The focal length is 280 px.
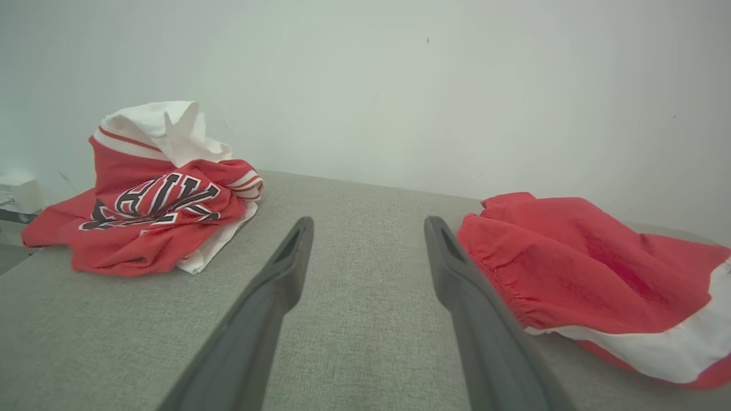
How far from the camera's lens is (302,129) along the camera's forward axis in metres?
0.616

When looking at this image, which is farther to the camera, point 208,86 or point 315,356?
point 208,86

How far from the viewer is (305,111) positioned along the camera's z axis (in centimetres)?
59.8

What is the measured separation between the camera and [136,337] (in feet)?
0.656

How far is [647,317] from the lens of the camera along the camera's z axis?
0.202m

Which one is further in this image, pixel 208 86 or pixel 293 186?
pixel 208 86

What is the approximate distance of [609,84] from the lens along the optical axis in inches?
21.80

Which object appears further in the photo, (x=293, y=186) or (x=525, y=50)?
(x=525, y=50)

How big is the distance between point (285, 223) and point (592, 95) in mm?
668

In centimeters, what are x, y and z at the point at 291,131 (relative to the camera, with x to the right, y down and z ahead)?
(-16.7, -19.6, 61.8)

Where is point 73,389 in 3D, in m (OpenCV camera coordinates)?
(-0.188, 0.110, 0.166)

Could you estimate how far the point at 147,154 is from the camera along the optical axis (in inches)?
10.01

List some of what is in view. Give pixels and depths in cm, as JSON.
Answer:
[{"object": "garment", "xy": [588, 268], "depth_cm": 22.3}]

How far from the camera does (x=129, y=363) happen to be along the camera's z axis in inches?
7.26

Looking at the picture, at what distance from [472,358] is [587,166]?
757 mm

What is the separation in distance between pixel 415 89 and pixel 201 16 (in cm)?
44.5

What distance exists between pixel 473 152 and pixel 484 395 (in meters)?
0.633

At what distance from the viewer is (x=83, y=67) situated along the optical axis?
0.570 meters
